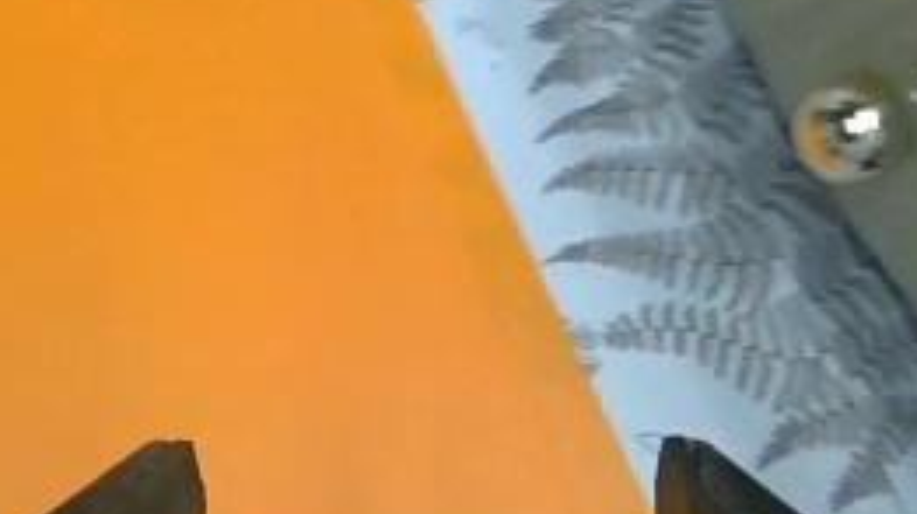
Starting from the centre of the picture, which direction leads toward the gold knob located at (848,127), right or left?
A) right
B) left
Answer: A
Moving the gold knob located at (848,127) away from the photo's centre by pulling: which side is the puller on, left or right?
A) right
B) left
Answer: A
